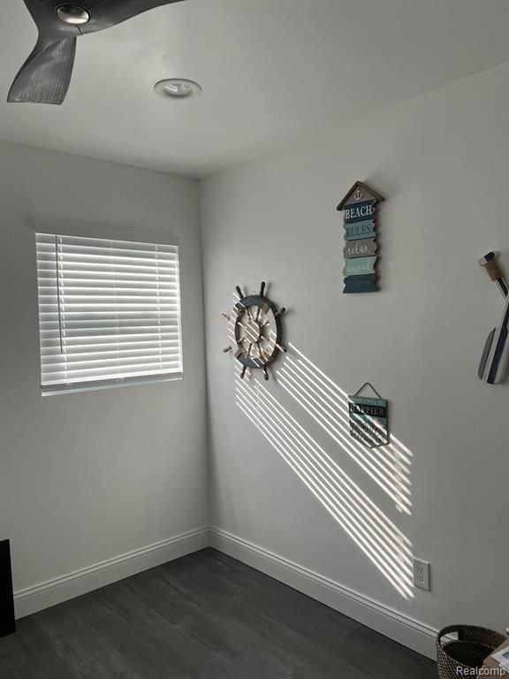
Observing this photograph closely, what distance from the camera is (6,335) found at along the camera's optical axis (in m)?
2.69

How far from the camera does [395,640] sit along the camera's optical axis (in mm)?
2443

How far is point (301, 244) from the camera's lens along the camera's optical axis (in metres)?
2.82

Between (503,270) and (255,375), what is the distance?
1.51 meters

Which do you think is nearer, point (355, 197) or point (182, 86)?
point (182, 86)

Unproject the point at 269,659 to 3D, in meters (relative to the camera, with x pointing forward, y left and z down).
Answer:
(2.35, -0.06, 1.39)

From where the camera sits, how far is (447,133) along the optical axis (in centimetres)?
218

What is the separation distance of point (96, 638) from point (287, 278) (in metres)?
1.99

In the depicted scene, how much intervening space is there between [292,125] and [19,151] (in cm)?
137

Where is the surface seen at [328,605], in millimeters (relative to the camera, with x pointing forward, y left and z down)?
(2758, -375, 1349)

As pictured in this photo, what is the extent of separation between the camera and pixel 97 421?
3027mm

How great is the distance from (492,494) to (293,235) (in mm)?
1554

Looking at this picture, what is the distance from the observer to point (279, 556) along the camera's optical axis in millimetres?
3051

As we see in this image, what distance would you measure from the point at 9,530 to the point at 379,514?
1.82 metres

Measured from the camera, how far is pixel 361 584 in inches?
103

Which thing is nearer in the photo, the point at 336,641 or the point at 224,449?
the point at 336,641

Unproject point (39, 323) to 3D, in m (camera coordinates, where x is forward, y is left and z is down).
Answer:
(2.80, 1.11, -0.08)

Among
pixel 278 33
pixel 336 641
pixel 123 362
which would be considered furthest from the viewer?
pixel 123 362

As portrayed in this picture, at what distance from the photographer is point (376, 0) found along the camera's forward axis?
158 cm

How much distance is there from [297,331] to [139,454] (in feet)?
3.95

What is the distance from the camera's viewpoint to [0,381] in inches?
105

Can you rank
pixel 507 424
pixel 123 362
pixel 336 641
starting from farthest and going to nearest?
pixel 123 362
pixel 336 641
pixel 507 424

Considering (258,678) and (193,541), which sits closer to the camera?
(258,678)
